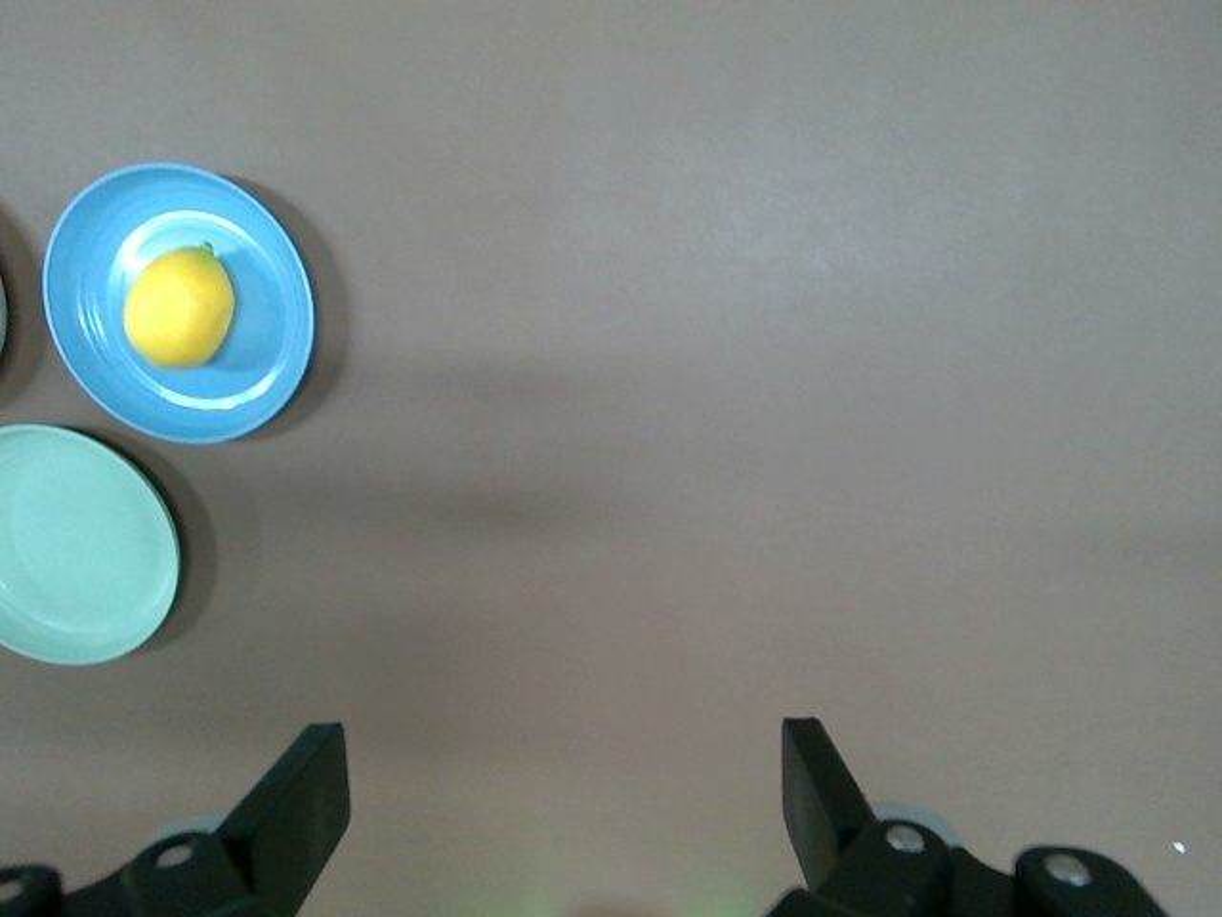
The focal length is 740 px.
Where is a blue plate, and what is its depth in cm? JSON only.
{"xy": [142, 211], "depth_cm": 53.2}
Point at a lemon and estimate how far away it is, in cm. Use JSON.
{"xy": [180, 300], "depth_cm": 49.8}
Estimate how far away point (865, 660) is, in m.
0.604
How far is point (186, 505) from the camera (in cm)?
59.8
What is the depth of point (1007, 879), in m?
0.102
